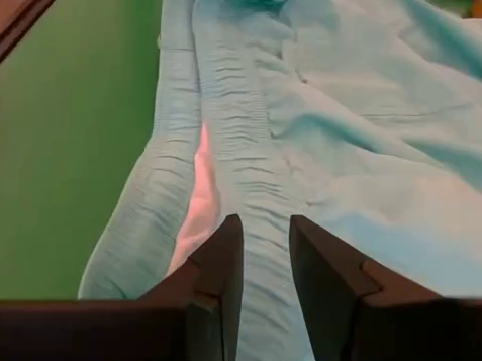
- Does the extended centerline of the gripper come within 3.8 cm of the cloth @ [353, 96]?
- No.
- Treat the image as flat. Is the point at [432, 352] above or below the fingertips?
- Below.
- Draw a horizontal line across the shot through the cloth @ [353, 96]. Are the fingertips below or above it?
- Below.
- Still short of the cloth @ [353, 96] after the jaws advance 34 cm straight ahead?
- No.
